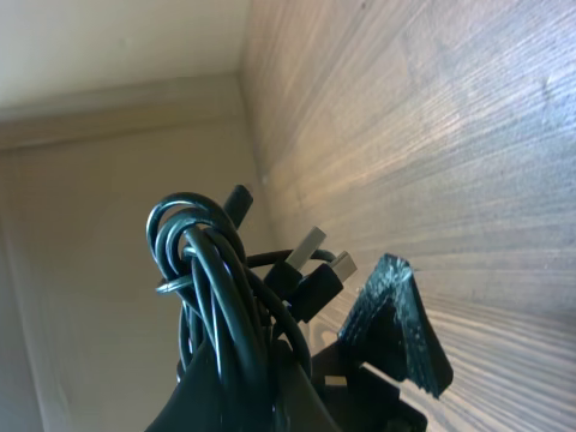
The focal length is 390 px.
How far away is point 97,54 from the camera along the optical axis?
27.82 inches

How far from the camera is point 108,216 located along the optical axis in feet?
2.750

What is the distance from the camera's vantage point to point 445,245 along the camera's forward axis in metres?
0.331

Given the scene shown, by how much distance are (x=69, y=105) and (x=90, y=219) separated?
26.1 centimetres

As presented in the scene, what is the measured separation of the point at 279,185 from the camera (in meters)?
0.783

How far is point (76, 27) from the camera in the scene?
2.032 feet

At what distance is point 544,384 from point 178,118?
2.699ft

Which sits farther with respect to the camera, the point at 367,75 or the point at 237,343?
the point at 367,75

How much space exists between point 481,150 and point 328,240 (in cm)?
32.9

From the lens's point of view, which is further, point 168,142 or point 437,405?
point 168,142

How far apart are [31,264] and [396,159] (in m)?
0.804

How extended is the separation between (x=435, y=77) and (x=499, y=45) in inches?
2.34

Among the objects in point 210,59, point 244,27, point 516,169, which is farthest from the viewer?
point 210,59

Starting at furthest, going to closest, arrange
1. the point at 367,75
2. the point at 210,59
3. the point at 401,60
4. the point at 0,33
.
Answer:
the point at 210,59 > the point at 0,33 > the point at 367,75 > the point at 401,60

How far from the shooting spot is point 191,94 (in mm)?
897

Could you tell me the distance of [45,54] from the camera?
2.172 ft

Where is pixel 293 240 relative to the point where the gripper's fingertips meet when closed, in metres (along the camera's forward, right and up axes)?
(0.675, 0.019, -0.014)

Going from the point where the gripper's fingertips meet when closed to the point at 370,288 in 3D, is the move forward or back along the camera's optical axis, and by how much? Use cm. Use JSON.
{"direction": "forward", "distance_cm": 12.8}

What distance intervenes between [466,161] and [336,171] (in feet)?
0.744

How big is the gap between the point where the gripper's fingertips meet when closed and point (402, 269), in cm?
12.9

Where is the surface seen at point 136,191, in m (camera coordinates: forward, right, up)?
(0.855, -0.345, 0.056)

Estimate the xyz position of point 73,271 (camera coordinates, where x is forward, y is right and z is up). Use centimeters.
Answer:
(81.6, -47.4, -12.4)

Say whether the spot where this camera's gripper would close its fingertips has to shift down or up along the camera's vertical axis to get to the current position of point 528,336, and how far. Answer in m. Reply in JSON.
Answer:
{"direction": "down", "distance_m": 0.044}

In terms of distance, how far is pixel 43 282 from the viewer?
31.61 inches

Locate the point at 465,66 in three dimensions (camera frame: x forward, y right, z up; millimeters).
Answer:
(272, 118, 100)

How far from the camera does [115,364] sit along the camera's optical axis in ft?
2.718

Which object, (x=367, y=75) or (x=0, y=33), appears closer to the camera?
(x=367, y=75)
